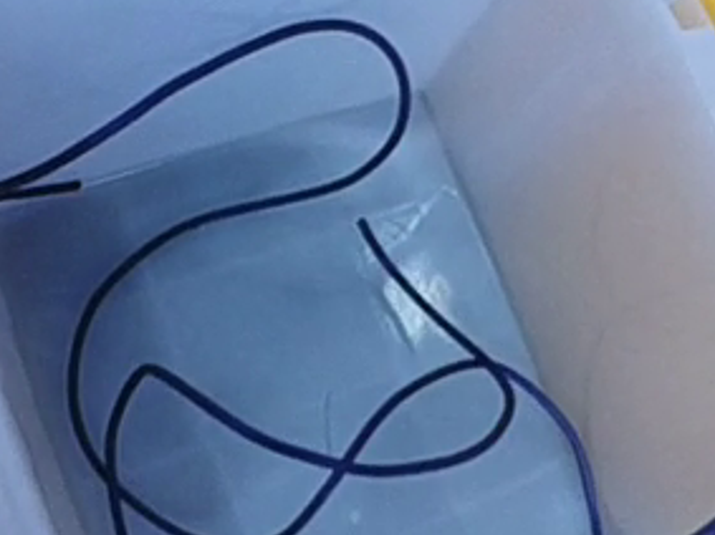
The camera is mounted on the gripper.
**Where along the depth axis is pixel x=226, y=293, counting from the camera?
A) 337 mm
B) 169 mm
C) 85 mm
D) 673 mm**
B) 169 mm

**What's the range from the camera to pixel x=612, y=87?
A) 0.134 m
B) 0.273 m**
A) 0.134 m

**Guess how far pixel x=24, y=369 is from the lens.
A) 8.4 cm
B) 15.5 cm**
B) 15.5 cm

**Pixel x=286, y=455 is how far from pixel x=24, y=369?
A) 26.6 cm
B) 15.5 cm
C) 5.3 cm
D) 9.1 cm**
C) 5.3 cm

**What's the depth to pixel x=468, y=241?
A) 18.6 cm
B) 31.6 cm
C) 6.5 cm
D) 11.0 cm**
A) 18.6 cm

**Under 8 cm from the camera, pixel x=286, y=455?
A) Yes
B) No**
B) No

